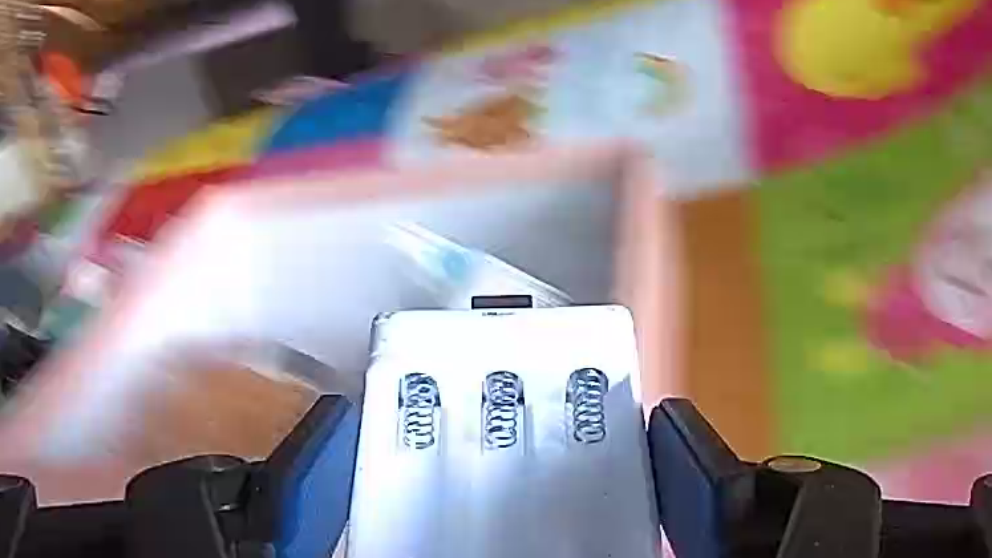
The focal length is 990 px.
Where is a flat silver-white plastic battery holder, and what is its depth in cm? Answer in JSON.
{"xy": [502, 481], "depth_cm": 11.7}
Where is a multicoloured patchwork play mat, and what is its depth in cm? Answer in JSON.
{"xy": [950, 136], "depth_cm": 37.5}
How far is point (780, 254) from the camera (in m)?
0.383
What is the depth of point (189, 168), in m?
0.604
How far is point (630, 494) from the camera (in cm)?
11.5
